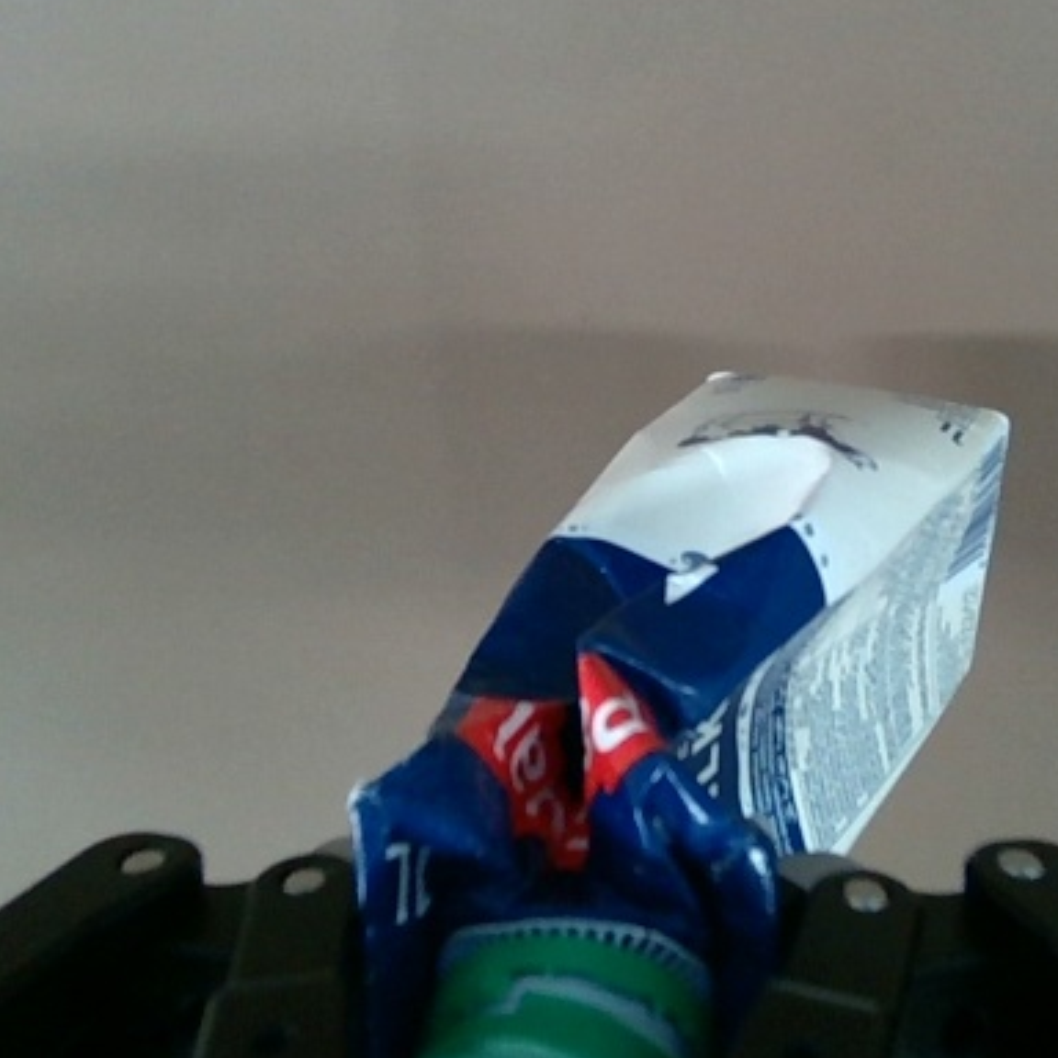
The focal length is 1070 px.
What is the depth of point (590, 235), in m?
0.364
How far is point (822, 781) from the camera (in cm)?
15.9
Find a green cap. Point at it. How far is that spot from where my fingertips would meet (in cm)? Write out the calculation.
Where the fingertips would meet: pixel (592, 800), depth ~ 16.4 cm
Green cap: pixel (541, 993), depth ~ 9.7 cm
Ahead = object depth - fingertip depth = 9.7 - 16.4 = -6.7 cm
Right of the fingertips ~ 0.0 cm
Down from the fingertips ~ -0.7 cm
Distance = sqrt(ahead**2 + right**2 + down**2) = sqrt((-6.7)**2 + 0.0**2 + (-0.7)**2) = 6.7 cm
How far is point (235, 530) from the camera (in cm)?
44.6
